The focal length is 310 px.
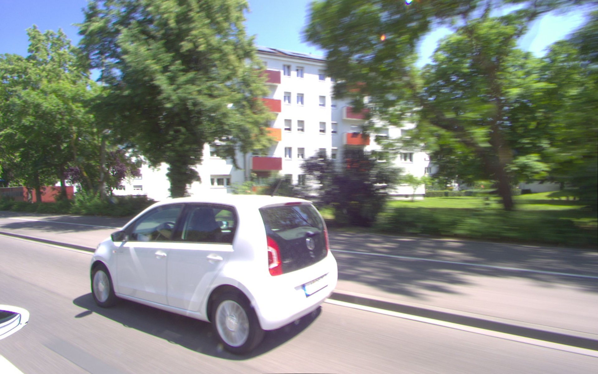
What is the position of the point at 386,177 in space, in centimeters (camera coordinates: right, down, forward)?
(324, -53, 1141)

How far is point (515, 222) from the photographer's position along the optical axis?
7.70m

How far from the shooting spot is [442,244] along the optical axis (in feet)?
24.8

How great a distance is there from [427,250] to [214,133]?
34.3 ft

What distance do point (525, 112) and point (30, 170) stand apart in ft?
119

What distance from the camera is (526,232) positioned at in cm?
741

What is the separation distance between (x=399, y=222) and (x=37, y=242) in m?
11.5

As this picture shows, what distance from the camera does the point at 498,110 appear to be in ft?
24.9

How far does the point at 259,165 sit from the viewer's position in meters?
28.9

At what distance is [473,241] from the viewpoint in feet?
25.6

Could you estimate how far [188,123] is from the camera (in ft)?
47.6

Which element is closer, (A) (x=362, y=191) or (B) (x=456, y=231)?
(B) (x=456, y=231)

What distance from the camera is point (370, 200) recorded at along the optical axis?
1137 cm

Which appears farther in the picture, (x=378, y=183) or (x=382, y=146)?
(x=382, y=146)

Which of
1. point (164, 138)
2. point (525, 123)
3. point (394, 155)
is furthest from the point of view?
point (525, 123)

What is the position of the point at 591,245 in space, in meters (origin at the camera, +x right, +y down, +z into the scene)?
(6.42, 1.12, 6.73)

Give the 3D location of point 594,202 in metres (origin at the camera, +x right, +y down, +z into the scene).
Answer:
(6.45, 0.20, 6.68)

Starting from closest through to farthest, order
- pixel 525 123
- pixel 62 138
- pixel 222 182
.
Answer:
pixel 525 123
pixel 62 138
pixel 222 182

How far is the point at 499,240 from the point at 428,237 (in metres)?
1.62

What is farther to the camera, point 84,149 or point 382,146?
point 84,149

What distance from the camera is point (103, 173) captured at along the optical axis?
21.7 metres

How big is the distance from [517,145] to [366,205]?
12469mm

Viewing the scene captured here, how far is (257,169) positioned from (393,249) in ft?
77.4
